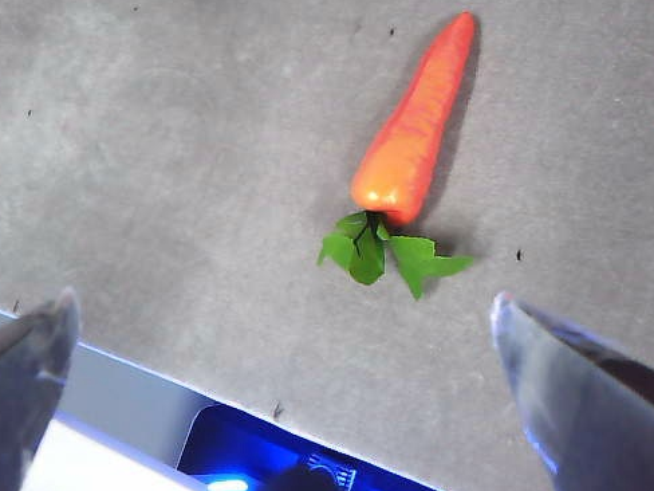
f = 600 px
Lateral shift needed to align the end effector with the carrot @ (x=391, y=181) in cm? Answer in a sentence. Answer: The lateral move that lines the hand up with the carrot @ (x=391, y=181) is 5.5 centimeters right.
Along the approach direction, how far must the gripper still advance to reach the carrot @ (x=391, y=181) in cm? Answer in a sentence. Answer: Counting only the direction the gripper points, the carrot @ (x=391, y=181) is ahead of the jaw tips by 19.1 centimeters.
